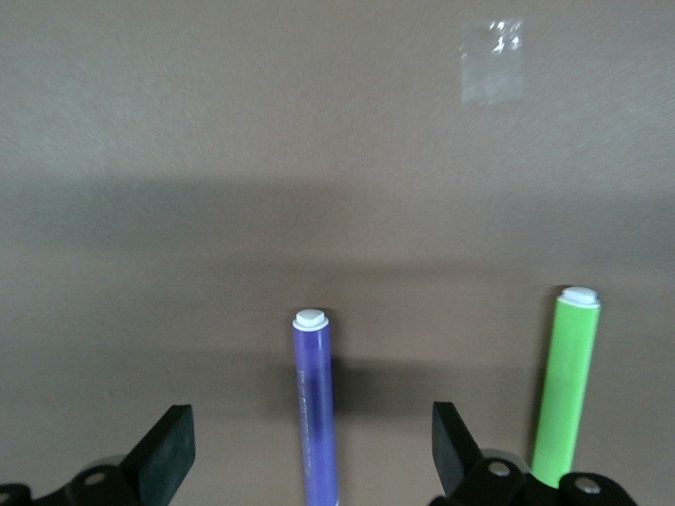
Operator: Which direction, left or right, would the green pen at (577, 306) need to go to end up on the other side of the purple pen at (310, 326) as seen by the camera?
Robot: Left
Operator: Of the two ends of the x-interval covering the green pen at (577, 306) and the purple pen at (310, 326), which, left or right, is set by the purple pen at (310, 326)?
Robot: Left
